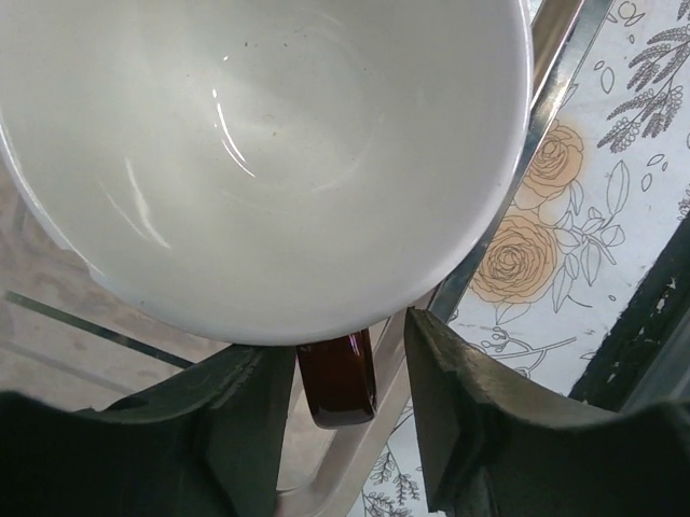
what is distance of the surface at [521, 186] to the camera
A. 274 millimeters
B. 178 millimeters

B

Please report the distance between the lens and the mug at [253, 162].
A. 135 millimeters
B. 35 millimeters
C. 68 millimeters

A

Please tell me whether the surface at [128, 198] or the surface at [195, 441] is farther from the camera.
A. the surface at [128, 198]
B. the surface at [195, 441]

A

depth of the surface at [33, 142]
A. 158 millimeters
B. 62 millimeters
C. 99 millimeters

C

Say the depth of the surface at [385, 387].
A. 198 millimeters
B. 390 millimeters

A

